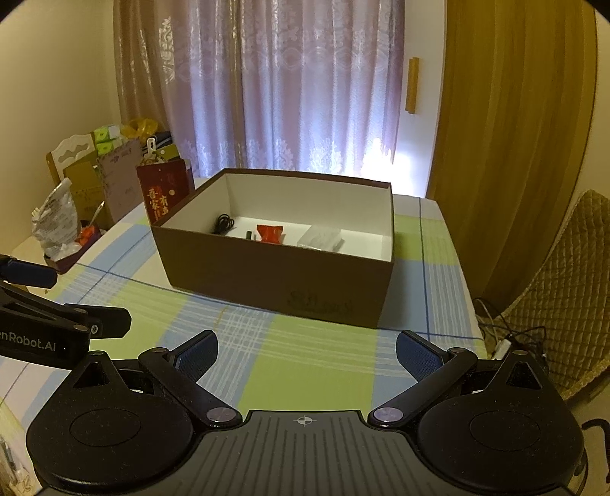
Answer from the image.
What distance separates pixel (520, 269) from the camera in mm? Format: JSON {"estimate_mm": 792}
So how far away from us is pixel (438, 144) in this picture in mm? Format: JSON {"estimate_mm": 633}
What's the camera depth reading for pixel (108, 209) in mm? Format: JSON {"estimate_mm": 1115}
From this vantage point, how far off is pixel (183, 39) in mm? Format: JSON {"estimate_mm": 1215}
